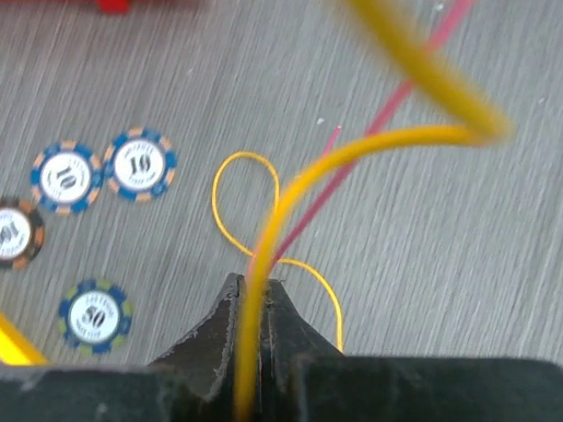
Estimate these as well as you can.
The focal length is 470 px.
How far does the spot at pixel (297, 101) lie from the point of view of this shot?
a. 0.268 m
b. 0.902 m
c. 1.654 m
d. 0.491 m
a

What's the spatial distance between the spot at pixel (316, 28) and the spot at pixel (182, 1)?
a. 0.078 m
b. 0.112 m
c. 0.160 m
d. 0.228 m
a

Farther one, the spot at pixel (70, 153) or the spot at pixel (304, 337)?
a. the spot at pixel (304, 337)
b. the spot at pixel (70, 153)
b

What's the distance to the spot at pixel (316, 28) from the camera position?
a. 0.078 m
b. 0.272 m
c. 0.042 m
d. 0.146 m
b

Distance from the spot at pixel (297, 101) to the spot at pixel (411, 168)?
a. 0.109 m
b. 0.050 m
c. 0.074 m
c

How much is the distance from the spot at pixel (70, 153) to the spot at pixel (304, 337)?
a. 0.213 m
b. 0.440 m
a

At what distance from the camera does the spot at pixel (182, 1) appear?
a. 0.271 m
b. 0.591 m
a

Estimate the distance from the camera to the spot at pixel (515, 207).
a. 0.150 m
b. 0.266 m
b

